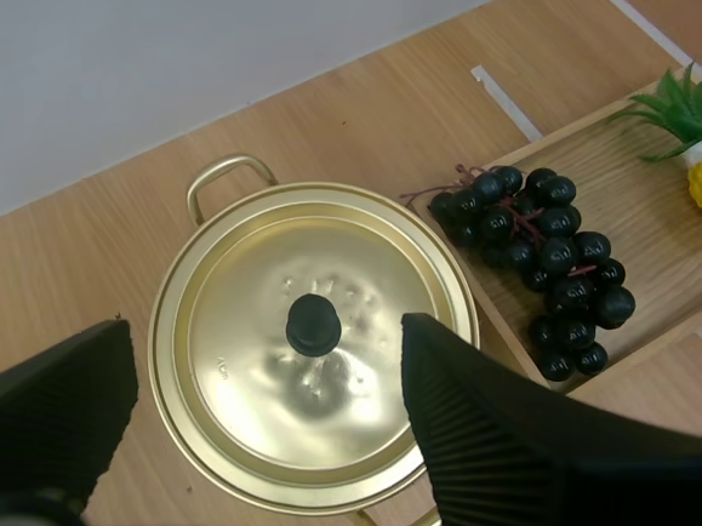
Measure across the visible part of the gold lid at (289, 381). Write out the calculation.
Real size ≈ 17.1 cm
Edges: (238, 497), (374, 193)
Size in pixels = √((374 - 238)² + (497 - 193)²) = 333 px
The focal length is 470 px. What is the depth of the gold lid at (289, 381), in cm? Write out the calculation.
Depth = focal length × real size / size in pixels = 470 × 17.1 / 333 = 24.1 cm
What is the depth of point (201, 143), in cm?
37.9
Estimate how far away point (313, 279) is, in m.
0.256
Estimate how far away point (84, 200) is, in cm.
36.0
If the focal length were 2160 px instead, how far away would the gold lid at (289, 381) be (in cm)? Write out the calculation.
Depth = focal length × real size / size in pixels = 2160 × 17.1 / 333 = 110.9 cm
